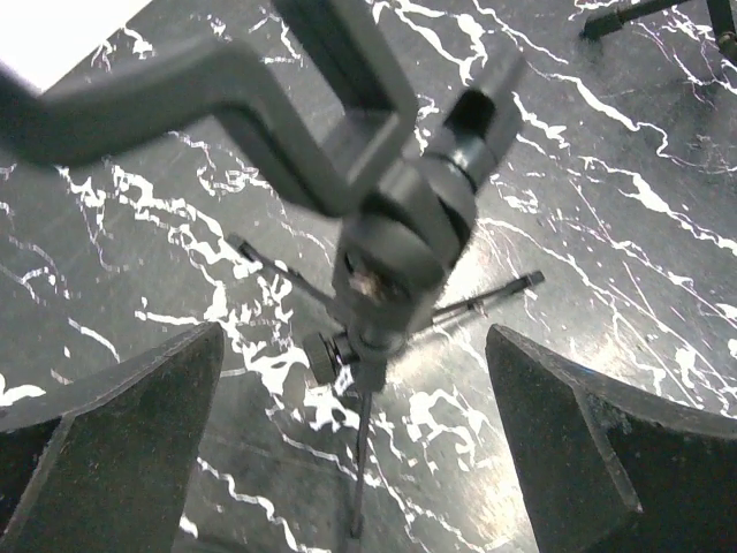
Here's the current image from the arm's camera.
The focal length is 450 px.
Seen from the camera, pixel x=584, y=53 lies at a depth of 30.2 centimeters.
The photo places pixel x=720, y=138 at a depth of 28.6 centimeters.
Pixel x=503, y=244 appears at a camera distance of 26.9 centimeters.
